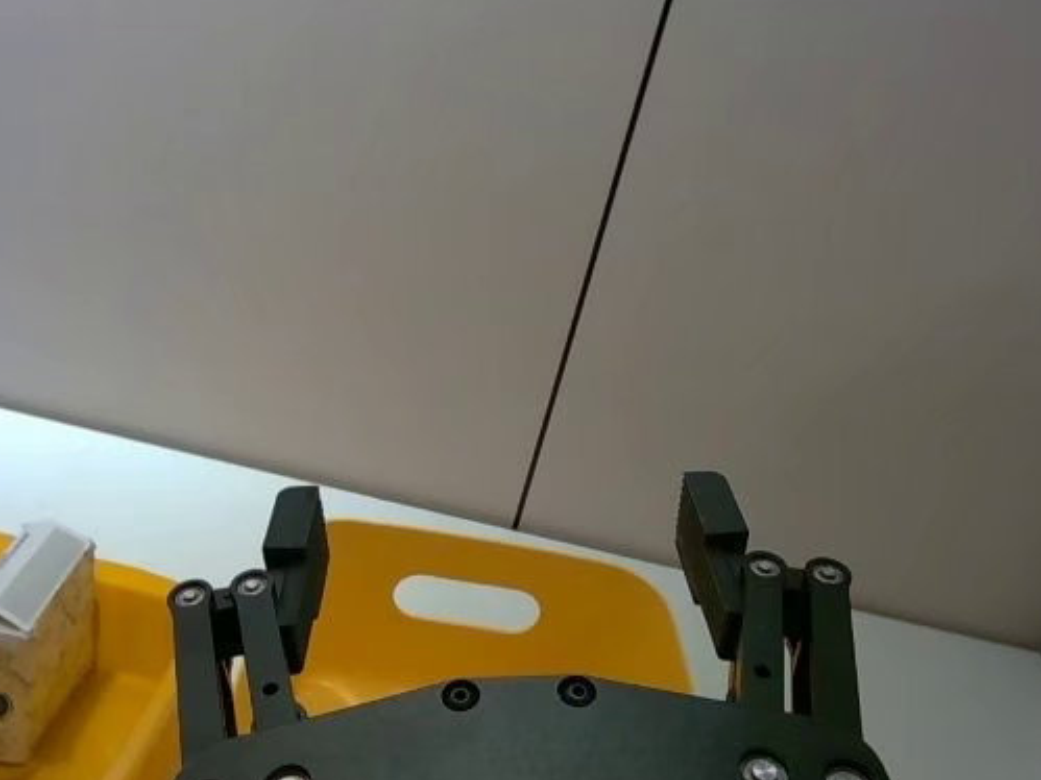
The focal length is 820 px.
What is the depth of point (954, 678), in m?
0.59
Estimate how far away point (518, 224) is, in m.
0.49
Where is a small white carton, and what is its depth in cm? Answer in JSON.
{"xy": [30, 614], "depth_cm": 34.8}
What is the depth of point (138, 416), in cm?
63.5
